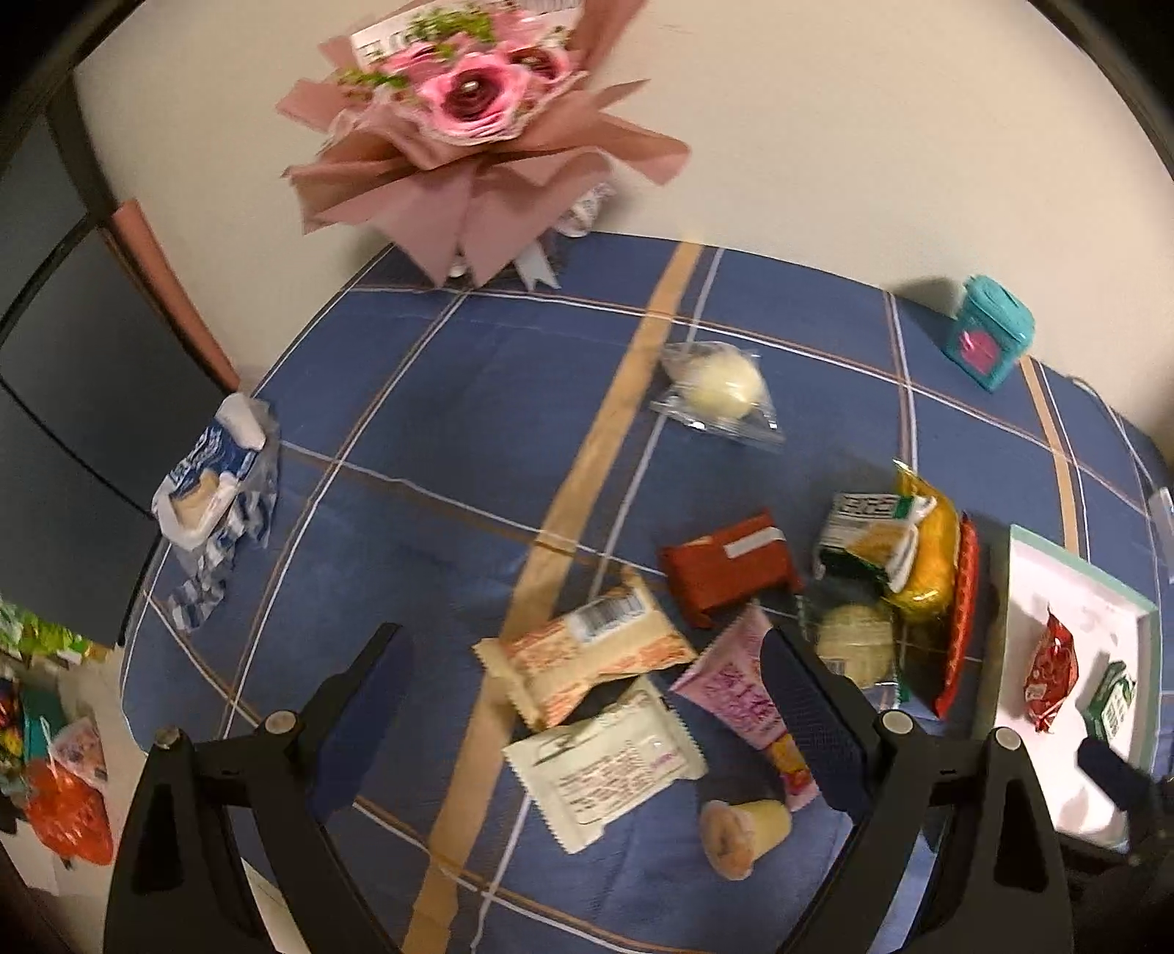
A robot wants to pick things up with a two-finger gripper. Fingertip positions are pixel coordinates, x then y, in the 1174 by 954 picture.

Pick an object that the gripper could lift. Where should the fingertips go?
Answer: [[656, 389], [776, 410]]

